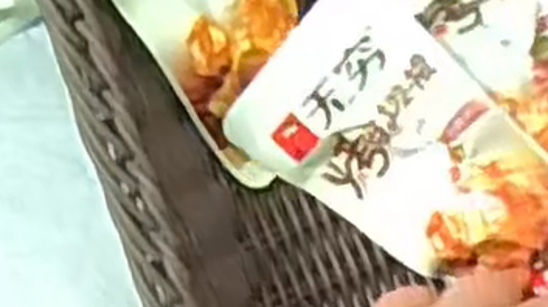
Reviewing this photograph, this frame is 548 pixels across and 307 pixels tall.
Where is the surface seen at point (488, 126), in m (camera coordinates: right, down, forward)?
(0.073, -0.009, 0.398)

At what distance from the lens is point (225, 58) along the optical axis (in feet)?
1.309

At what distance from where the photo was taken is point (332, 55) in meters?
0.394

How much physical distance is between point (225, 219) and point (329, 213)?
0.133 feet

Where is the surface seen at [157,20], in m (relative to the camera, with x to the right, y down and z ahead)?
(-0.040, -0.045, 0.388)

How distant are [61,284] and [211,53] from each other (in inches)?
4.23

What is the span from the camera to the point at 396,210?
0.415 metres

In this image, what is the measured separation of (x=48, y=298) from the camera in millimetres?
427

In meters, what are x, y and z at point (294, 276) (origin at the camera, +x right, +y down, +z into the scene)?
(0.007, 0.045, 0.419)

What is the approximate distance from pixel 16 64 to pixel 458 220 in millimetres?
174

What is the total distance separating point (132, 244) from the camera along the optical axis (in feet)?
1.168

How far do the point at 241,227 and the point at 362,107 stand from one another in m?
0.063

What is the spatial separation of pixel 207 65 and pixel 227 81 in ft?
0.036

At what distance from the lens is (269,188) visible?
0.421m

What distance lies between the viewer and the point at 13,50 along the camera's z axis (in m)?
0.431

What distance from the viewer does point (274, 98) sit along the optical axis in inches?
15.92

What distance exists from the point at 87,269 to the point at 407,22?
0.150m

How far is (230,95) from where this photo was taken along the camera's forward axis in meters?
0.407
